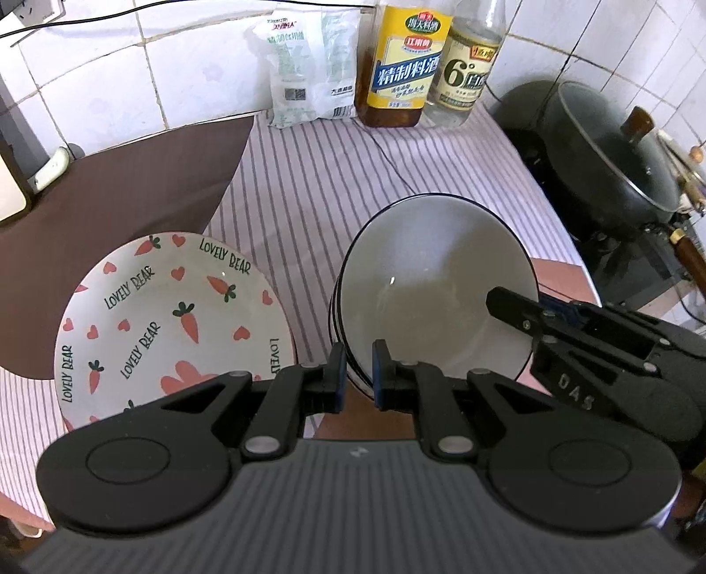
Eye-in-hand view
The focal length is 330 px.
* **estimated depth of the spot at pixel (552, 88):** 43.3 cm
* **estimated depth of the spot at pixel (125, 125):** 30.7 cm
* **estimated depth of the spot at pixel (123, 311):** 21.8 cm
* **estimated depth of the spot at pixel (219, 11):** 23.3 cm
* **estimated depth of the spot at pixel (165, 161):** 31.5 cm
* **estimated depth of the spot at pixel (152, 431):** 5.7 cm
